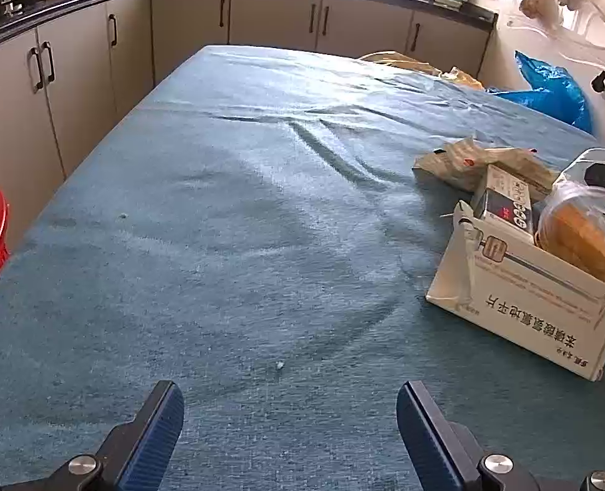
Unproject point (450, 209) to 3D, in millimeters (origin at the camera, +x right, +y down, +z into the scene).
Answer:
(104, -27, 256)

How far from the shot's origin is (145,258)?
7.25 inches

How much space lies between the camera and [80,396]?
125 mm

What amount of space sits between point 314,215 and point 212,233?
0.061 meters

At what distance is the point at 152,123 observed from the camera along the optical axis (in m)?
0.298

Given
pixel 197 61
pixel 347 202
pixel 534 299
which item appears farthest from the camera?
pixel 197 61

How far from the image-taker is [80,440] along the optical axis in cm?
11.2

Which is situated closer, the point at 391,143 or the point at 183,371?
the point at 183,371

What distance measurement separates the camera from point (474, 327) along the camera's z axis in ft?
0.589

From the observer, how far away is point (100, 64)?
1.120 m

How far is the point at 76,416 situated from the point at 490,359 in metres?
0.186

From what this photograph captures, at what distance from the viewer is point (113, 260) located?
180 millimetres

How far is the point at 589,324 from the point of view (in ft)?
0.507

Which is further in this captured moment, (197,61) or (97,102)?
(97,102)

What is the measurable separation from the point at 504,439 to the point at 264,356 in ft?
0.368

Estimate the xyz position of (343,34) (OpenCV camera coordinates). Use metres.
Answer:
(0.171, -0.871, 1.405)

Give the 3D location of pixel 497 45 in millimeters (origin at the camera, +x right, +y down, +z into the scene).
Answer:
(774, -821, 1246)

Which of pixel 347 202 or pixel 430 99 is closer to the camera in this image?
pixel 347 202

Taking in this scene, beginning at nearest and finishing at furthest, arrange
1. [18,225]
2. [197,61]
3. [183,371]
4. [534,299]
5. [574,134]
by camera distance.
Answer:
[183,371] < [534,299] < [197,61] < [574,134] < [18,225]

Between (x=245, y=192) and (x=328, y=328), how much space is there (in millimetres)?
109

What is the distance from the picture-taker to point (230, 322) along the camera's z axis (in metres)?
0.164

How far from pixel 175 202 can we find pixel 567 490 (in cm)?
22.8

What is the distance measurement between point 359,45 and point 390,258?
1.489 m
